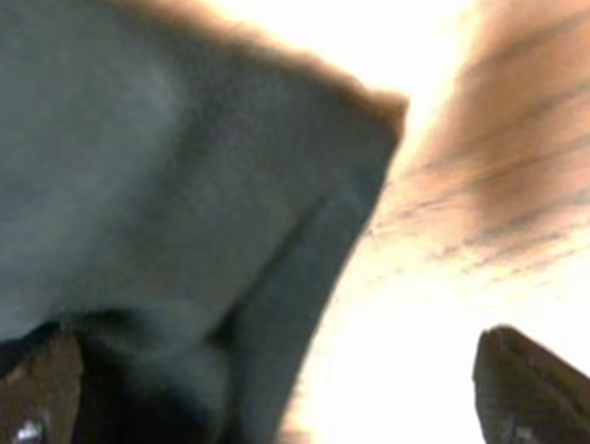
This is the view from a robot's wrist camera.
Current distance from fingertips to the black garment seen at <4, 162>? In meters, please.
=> 0.076 meters
